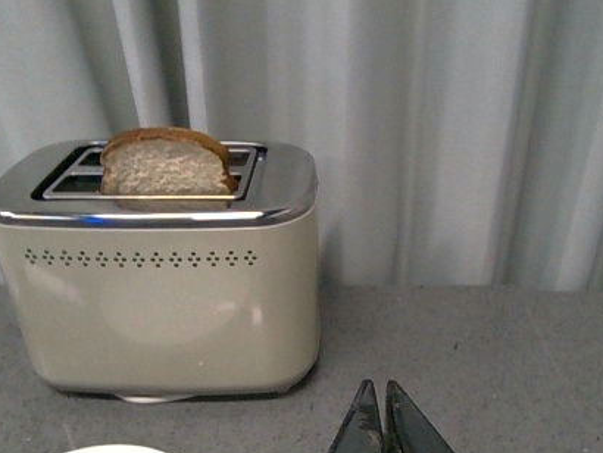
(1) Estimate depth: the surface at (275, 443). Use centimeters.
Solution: Roughly 45.5 centimeters.
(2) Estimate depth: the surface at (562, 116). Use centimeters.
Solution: Roughly 60.2 centimeters.
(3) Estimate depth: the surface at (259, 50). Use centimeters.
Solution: Roughly 58.9 centimeters.
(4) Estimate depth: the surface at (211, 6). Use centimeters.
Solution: Roughly 55.5 centimeters.
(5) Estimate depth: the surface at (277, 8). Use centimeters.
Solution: Roughly 56.8 centimeters.
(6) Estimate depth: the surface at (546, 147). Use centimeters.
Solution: Roughly 62.0 centimeters.
